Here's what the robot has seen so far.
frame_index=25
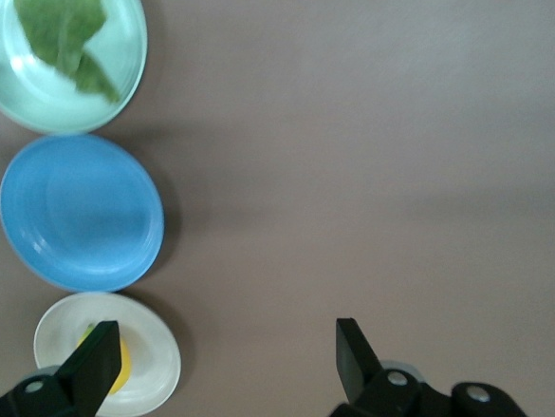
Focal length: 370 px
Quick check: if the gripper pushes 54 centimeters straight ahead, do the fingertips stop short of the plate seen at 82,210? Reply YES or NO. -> NO.
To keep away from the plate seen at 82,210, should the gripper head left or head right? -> Right.
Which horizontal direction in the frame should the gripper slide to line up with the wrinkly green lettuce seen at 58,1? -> Left.
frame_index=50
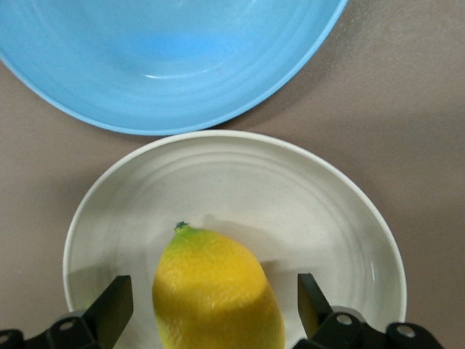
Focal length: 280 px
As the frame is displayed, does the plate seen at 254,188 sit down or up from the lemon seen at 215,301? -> Up.
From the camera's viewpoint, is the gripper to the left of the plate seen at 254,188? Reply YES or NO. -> YES.
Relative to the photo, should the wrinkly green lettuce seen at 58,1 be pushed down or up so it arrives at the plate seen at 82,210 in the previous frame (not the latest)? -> Down.
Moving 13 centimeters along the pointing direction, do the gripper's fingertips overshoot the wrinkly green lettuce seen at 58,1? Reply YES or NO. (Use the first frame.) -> NO.
